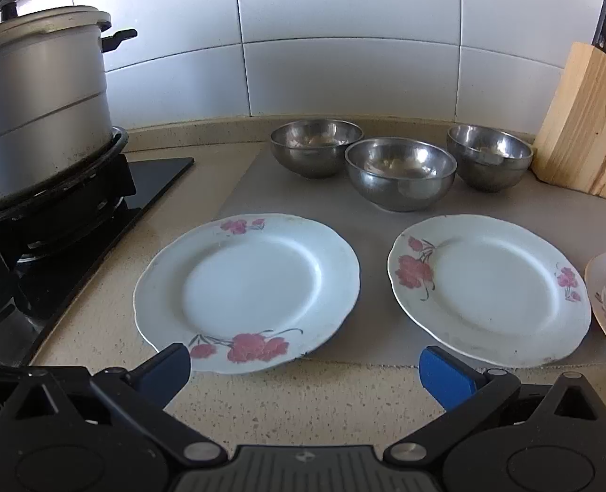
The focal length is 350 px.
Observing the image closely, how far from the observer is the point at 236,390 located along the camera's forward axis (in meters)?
0.20

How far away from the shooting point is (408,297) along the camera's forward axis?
23.4 cm

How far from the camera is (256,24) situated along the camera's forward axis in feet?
1.45

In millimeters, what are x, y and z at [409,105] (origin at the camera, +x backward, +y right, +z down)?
(-481, 159, -215)

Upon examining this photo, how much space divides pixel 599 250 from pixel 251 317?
1.198ft

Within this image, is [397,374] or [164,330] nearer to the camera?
[397,374]

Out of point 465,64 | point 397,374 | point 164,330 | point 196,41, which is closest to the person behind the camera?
point 397,374

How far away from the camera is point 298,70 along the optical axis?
0.48 m

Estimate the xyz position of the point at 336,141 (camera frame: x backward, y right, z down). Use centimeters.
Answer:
(-43.4, 4.3, -13.4)

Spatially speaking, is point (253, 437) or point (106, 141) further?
point (106, 141)

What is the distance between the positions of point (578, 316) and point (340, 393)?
0.19 meters

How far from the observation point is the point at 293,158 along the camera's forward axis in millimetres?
389

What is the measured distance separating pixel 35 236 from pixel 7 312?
0.305 feet

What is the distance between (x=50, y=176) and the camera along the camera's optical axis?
28.7cm

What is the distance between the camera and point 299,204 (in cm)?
37.5

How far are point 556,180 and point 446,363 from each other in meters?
0.44

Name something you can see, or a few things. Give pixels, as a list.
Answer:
- pot lid [19, 34]

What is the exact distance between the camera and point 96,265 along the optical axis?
0.31 m
